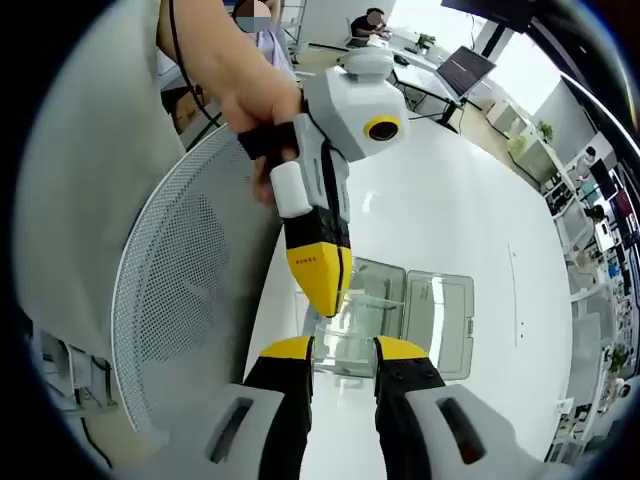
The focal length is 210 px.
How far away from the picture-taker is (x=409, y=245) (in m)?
0.377

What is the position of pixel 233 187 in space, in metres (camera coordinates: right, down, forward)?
(-0.139, -0.075, 0.255)

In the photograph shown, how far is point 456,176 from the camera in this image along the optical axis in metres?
0.516

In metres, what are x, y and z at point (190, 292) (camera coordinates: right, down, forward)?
(-0.178, 0.060, 0.208)

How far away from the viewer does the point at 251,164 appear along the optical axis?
0.273 metres

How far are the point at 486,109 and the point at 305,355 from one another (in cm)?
506.6

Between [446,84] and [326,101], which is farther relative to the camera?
[446,84]

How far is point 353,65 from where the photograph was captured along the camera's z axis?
0.342ft

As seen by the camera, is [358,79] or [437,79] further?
[437,79]

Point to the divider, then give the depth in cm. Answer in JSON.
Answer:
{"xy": [355, 300], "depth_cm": 31.1}

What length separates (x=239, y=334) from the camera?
265 mm

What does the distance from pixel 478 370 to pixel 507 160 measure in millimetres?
3527

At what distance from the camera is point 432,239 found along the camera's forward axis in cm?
39.6

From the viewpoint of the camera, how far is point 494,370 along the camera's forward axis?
0.299 metres

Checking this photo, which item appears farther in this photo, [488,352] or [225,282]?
[488,352]

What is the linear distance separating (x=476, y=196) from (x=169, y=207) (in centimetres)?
68.0

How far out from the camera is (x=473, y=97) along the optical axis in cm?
277.4

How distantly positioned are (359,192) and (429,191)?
0.183 m
